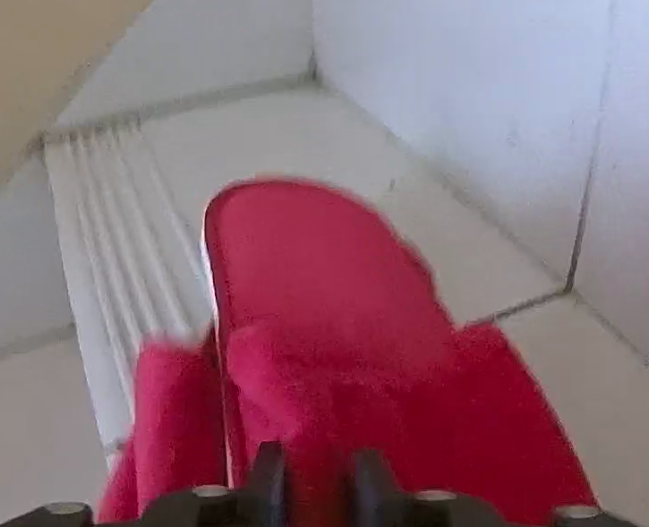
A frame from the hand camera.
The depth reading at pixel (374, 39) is 44 cm.
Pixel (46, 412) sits 51 cm from the camera.
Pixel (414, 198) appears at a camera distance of 41 cm.
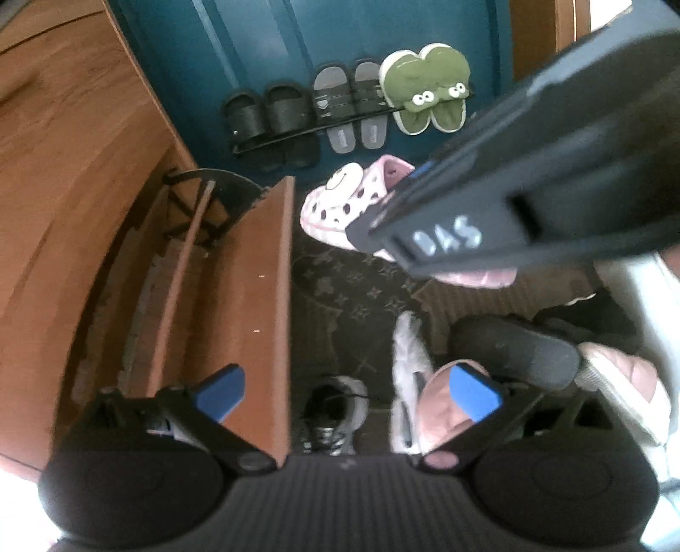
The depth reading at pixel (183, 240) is 67 cm.
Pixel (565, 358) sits 35 cm from the camera.
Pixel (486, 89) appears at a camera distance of 68 cm.
